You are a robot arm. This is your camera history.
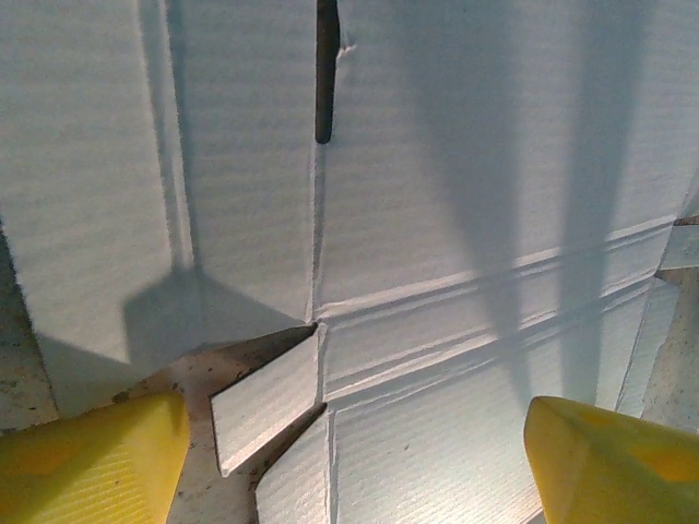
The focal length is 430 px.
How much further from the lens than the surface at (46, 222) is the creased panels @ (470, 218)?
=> 0.056m
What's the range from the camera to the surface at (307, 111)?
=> 0.090m
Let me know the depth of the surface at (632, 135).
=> 0.161m
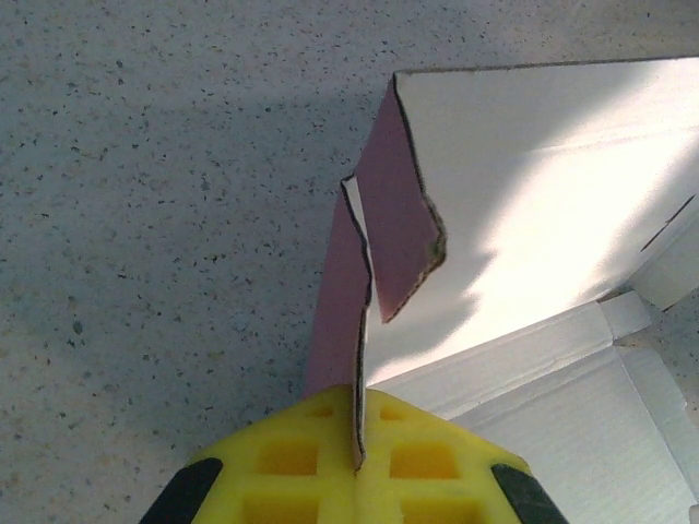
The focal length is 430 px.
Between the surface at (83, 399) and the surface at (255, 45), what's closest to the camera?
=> The surface at (83, 399)
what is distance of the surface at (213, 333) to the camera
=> 0.187m
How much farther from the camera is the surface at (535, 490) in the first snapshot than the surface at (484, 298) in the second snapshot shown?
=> 0.036m
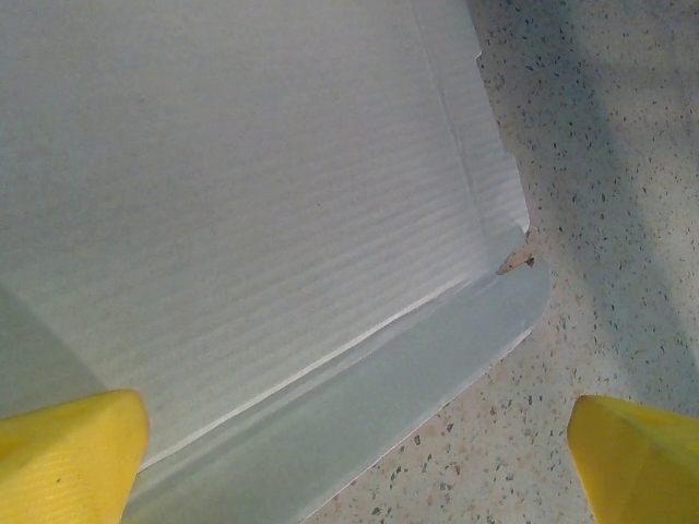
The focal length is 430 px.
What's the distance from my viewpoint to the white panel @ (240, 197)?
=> 0.114m
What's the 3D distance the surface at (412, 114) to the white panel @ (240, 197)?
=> 0.073m
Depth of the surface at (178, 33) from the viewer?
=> 0.109m
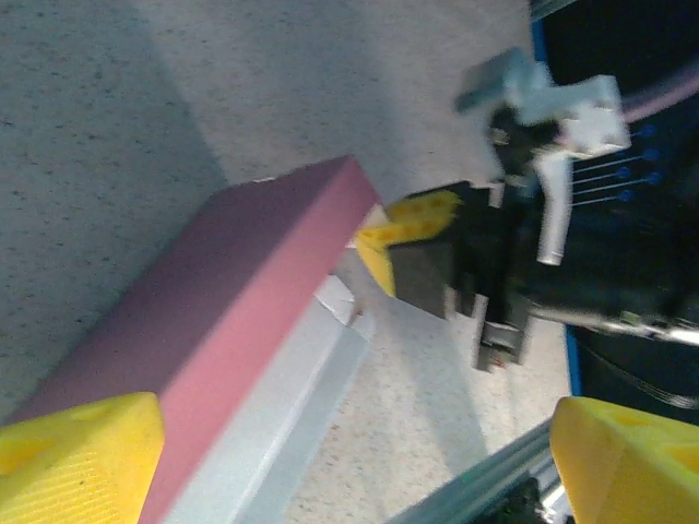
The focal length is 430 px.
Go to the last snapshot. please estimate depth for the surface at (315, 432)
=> 0.337m
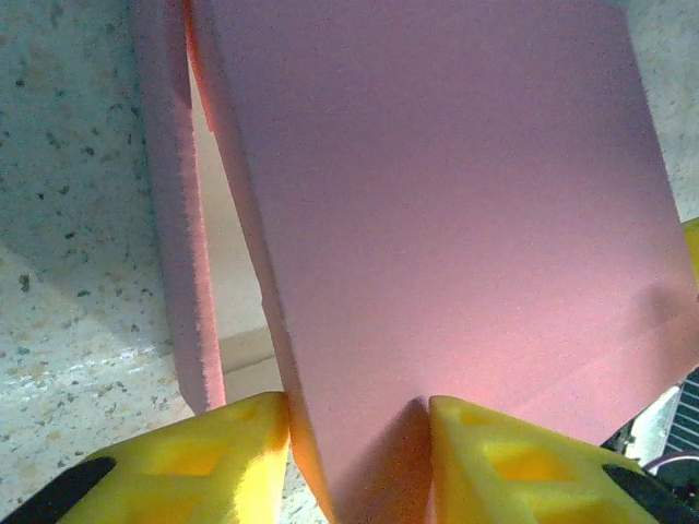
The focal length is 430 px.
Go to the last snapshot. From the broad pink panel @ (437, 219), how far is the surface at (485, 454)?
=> 0.053m
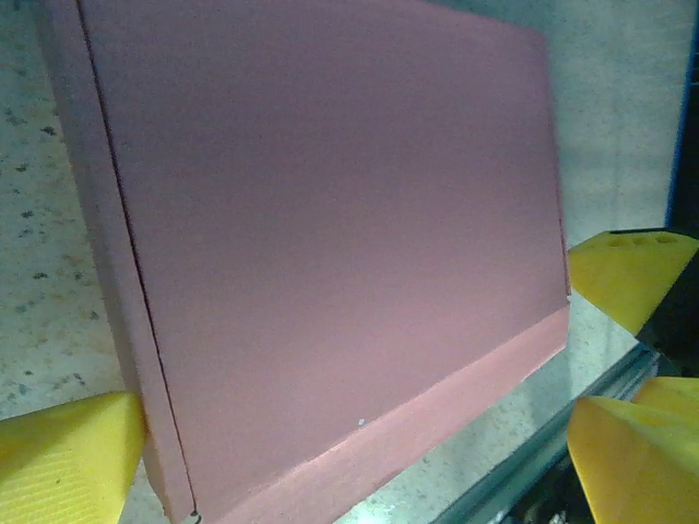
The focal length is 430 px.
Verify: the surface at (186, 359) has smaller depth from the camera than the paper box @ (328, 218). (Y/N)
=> Y
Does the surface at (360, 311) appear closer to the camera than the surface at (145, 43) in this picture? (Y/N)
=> N
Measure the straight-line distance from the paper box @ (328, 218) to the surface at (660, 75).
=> 0.482m
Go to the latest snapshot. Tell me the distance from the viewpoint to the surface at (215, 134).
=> 0.100m
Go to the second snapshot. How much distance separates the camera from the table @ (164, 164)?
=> 0.210m
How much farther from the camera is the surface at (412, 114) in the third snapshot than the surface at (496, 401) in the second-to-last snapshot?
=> 0.045m
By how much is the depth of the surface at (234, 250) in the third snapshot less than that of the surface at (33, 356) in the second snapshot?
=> 0.051m
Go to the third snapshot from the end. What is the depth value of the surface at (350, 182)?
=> 0.206m
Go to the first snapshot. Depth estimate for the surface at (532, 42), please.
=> 0.117m
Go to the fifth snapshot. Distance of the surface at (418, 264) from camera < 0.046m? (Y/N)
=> N
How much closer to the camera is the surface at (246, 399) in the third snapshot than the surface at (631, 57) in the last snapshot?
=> 0.257m
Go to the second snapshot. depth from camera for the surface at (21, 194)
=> 0.184m
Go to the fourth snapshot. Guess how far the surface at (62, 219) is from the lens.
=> 0.237m
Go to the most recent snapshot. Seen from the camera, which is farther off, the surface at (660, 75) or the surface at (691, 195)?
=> The surface at (691, 195)
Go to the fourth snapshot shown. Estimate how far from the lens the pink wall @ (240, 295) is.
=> 0.163m
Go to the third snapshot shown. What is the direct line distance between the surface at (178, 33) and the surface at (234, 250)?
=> 0.058m
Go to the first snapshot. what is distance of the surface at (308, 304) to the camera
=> 0.107m
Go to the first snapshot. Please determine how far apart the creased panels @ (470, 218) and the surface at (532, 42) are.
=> 0.052m
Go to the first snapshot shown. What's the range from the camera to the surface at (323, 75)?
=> 0.089m
